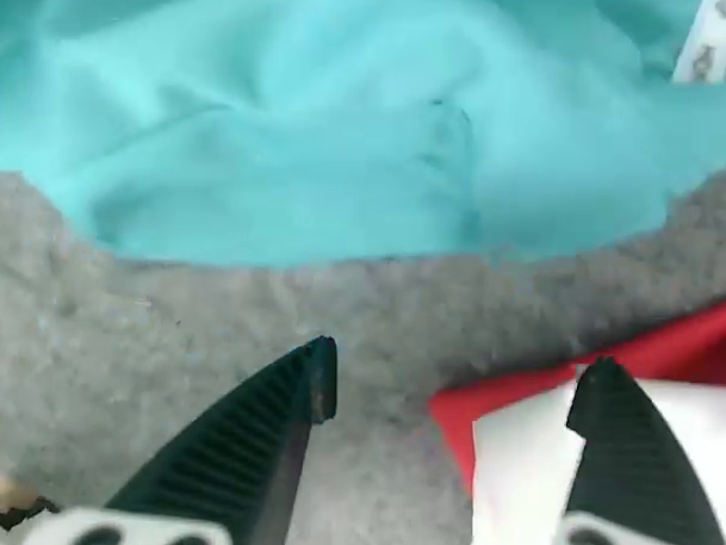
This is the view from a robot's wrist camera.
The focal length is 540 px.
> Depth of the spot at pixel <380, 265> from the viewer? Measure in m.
Depth: 0.166 m.
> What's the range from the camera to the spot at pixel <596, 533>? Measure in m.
The spot at pixel <596, 533> sits about 0.071 m away.
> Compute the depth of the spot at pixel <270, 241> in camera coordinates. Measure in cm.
16.4 cm from the camera.
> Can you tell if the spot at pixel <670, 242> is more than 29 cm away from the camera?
no
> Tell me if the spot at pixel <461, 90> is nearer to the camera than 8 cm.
no
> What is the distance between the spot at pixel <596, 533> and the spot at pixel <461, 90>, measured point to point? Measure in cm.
About 10.6 cm apart.
